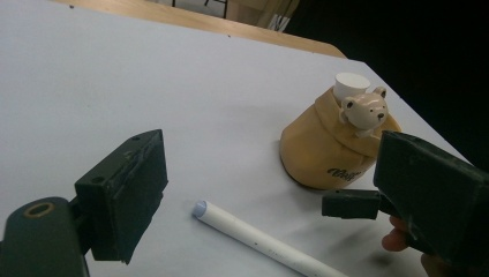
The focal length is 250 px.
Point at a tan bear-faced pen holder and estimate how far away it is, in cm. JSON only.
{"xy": [328, 157], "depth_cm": 20.4}
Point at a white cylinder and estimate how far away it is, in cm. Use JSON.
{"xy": [352, 83], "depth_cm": 19.1}
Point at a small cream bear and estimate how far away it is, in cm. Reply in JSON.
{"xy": [363, 112], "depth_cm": 17.0}
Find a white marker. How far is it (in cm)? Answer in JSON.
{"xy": [208, 212], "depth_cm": 16.4}
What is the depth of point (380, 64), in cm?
118.6
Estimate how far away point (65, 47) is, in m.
0.219
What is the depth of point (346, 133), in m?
0.189
